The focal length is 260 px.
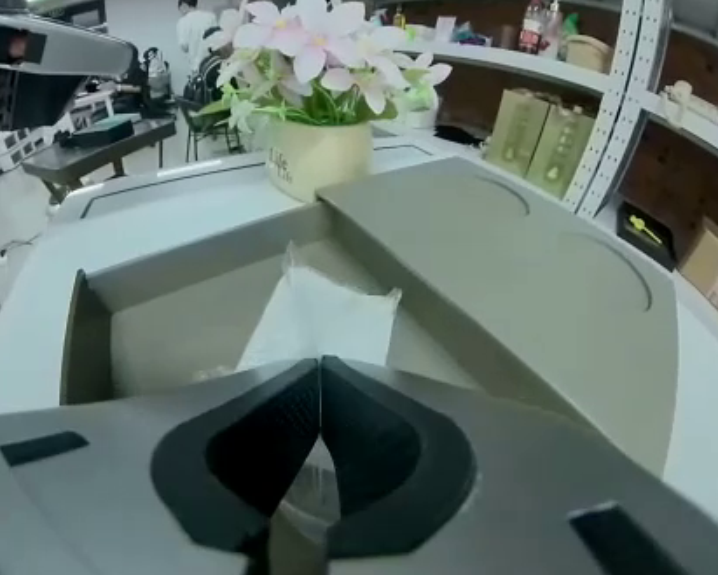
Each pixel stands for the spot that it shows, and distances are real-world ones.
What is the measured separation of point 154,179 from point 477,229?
0.36m

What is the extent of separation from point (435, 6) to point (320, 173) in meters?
2.00

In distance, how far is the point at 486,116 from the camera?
133.5 cm

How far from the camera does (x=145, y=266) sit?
4.97 inches

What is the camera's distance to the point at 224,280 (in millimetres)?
161

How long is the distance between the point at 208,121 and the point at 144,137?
103.2cm

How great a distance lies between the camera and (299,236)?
18.5cm

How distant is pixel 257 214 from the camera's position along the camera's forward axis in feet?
0.73

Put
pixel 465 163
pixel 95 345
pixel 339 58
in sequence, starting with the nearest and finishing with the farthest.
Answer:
pixel 95 345 → pixel 339 58 → pixel 465 163

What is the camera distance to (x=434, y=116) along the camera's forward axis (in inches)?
46.40

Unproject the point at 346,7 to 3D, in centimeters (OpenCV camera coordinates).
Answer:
(-0.1, -19.5, 12.4)

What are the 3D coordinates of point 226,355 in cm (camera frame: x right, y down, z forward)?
(-6.7, 3.8, 12.8)

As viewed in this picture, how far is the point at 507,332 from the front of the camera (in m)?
0.11

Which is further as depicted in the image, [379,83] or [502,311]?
[379,83]

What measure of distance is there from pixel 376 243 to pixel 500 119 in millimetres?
1014

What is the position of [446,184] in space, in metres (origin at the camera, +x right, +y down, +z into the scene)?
(0.073, -0.081, 0.203)

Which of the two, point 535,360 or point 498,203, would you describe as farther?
point 498,203

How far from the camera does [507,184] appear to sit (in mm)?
220

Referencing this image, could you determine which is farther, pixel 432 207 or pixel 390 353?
pixel 432 207

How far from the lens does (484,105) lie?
4.290 ft

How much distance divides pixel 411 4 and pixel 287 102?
2146 millimetres

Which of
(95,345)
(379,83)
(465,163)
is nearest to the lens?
(95,345)

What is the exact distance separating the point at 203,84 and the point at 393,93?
2.13 metres
